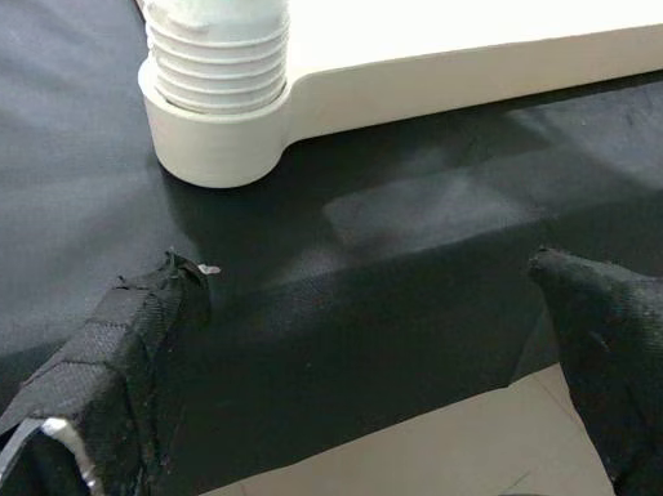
Distance of the point located at <214, 53> from camera < 20 centimetres?
yes
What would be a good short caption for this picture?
Gripper near a white plastic object on black fabric
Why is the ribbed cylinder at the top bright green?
The ribbed cylinder is actually white, not green.
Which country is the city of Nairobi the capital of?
Kenya
How far does the camera sit from the spot at <504, 135>, in cm?
~25.1 centimetres
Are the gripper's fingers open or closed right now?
Open, with a wide gap
